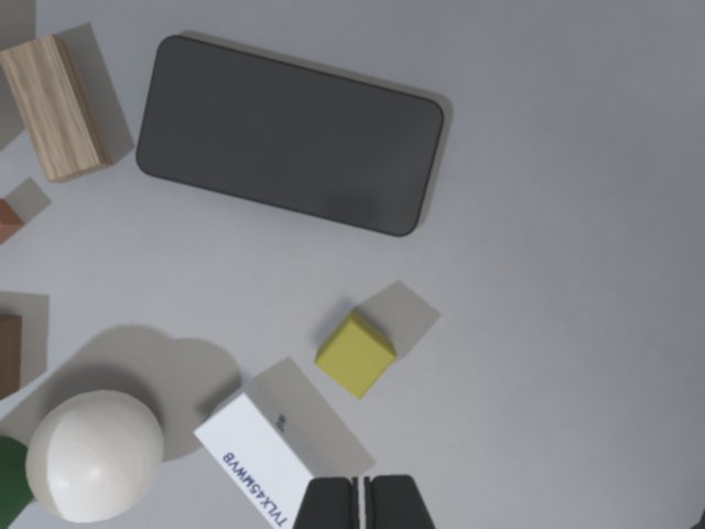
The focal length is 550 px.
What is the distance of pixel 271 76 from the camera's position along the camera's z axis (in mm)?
293

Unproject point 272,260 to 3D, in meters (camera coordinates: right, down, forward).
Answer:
(-0.045, -0.002, 0.311)

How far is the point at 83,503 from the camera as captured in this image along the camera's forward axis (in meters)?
0.26

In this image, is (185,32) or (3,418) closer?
(185,32)

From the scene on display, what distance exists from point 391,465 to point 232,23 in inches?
10.44

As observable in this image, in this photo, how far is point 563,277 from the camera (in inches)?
12.27

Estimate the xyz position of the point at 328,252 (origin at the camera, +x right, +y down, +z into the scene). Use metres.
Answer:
(-0.013, -0.007, 0.310)

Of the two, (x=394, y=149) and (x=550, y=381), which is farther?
(x=550, y=381)

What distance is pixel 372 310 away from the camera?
1.028 ft

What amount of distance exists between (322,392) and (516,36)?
0.23 metres

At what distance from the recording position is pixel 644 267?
0.31 meters

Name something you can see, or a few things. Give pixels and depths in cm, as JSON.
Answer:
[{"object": "block", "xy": [55, 108], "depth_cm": 28.6}, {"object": "box", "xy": [261, 453], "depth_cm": 29.5}, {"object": "ball", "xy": [95, 456], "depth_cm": 25.8}, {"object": "cube", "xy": [355, 355], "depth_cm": 28.4}, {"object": "phone", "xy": [288, 136], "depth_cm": 29.6}]

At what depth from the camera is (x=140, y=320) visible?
12.35 inches

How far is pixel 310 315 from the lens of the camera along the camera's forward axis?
1.029 feet

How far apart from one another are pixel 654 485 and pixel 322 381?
0.21 m

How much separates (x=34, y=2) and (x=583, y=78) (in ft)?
0.99

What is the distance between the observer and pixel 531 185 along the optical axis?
0.31 m
